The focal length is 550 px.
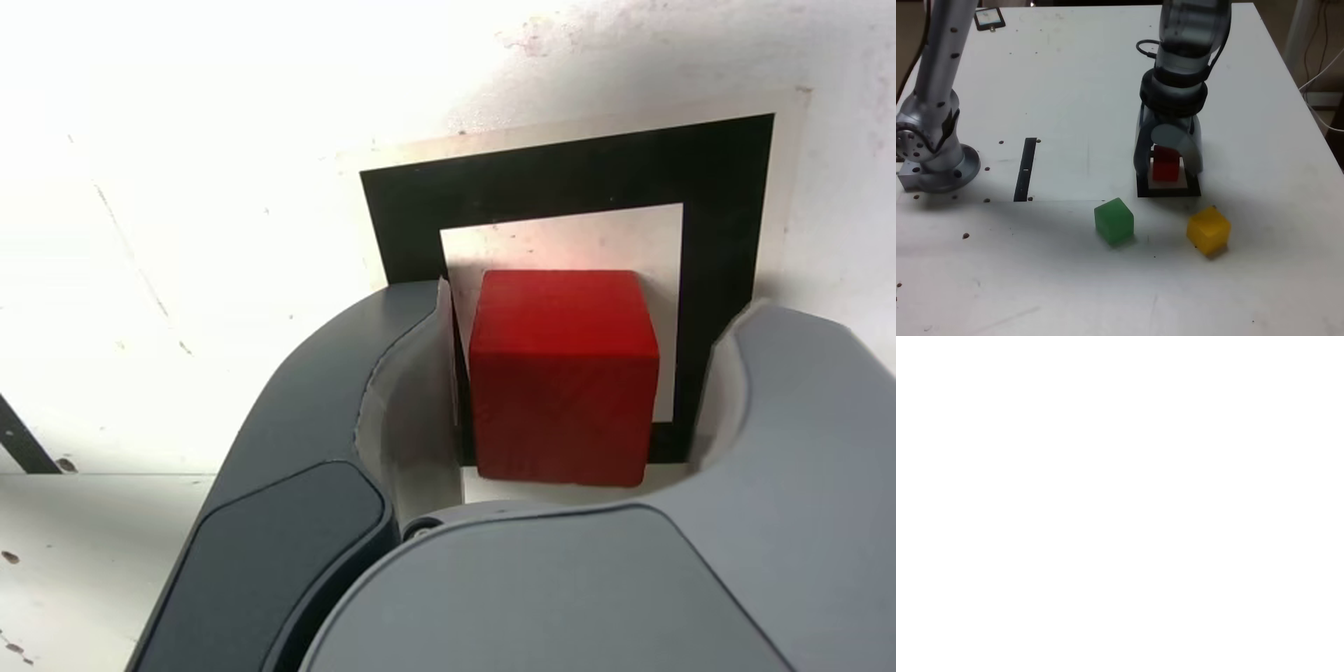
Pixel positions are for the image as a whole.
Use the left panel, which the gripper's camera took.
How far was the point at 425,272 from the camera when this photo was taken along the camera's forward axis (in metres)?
0.155

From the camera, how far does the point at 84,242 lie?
0.168 meters

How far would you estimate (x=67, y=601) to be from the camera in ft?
0.999

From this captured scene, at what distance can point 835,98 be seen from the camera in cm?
11.6

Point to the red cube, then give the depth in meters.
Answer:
(563, 376), 0.118 meters

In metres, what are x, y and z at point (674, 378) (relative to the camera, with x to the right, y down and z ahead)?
(0.068, 0.012, 0.160)

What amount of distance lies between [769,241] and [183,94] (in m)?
0.153

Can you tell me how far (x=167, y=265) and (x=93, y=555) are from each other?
0.192 m

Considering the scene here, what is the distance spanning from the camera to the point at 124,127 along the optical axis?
0.146 meters

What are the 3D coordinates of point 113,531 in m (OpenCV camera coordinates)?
(-0.157, 0.092, 0.256)

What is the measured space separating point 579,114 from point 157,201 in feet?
0.388

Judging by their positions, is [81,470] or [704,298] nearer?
[704,298]

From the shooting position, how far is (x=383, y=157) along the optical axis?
139 millimetres

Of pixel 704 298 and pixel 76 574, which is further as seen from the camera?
pixel 76 574

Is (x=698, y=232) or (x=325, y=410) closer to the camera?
(x=325, y=410)

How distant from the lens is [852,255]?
0.438 feet

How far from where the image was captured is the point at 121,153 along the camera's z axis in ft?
0.493

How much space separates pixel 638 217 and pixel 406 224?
0.060m
